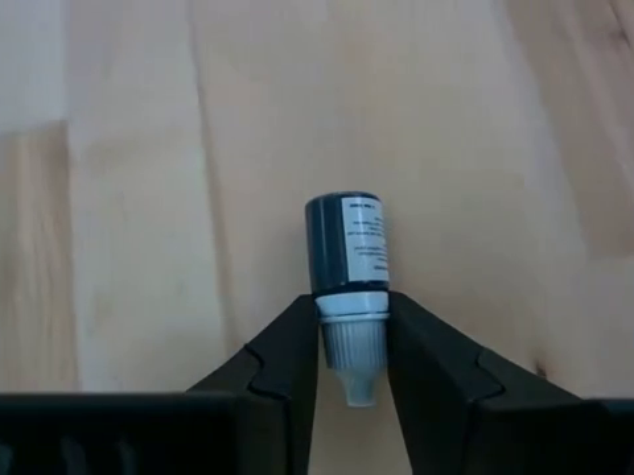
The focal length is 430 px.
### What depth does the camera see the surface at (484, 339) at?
I'd say 10.2 cm.

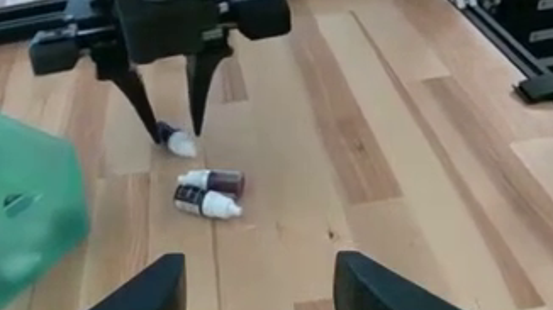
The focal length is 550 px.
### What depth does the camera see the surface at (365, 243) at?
I'd say 35.7 cm.

